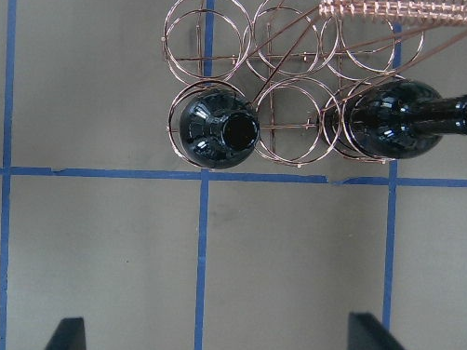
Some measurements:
- the bottle near (220, 128) up/down from approach axis (gripper frame): Up 7.1 cm
- side shift to align with the bottle near (220, 128): Right 1.3 cm
